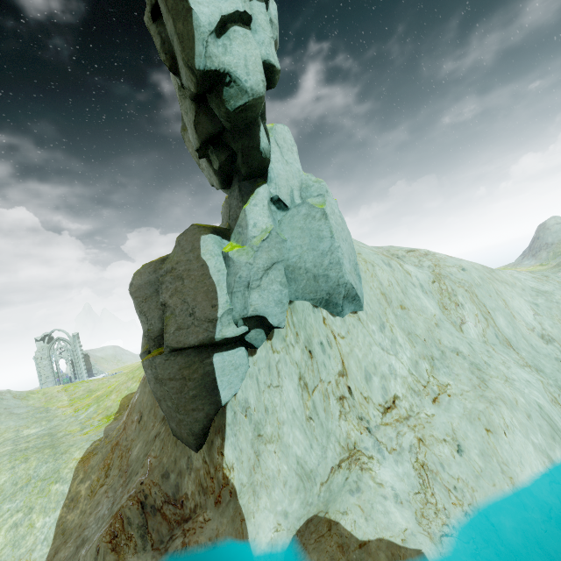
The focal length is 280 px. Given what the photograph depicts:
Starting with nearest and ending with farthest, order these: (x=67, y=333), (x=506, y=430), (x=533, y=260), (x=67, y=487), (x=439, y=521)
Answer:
(x=439, y=521) < (x=506, y=430) < (x=67, y=487) < (x=533, y=260) < (x=67, y=333)

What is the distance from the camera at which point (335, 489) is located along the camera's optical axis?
11375mm

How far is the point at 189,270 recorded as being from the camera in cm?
1483

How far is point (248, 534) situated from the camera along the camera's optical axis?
11.6m

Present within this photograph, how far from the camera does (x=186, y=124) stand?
14.6 meters

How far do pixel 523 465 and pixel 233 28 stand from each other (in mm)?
20608

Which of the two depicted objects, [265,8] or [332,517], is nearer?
[332,517]

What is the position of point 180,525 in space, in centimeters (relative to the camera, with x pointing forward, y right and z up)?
(1276, -456, -1114)

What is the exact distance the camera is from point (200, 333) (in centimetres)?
1396

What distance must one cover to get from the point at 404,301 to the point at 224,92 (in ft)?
43.1

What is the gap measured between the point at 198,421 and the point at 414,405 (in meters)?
10.3

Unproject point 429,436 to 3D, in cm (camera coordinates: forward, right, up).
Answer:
(1167, 618, -651)

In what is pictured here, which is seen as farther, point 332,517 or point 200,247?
point 200,247

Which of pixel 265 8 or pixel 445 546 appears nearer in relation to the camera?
pixel 445 546

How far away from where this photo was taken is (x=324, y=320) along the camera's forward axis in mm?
14430

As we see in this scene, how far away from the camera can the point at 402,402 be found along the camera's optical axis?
42.1 feet

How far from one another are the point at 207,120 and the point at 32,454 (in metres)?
25.2

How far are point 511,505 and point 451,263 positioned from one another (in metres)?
11.9

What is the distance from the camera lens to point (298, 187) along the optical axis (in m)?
16.0

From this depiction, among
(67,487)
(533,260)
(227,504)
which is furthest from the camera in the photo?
(533,260)

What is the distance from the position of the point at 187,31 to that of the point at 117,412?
27676mm

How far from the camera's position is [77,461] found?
1794 centimetres

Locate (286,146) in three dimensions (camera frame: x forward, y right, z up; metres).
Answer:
(16.41, 0.33, 7.82)
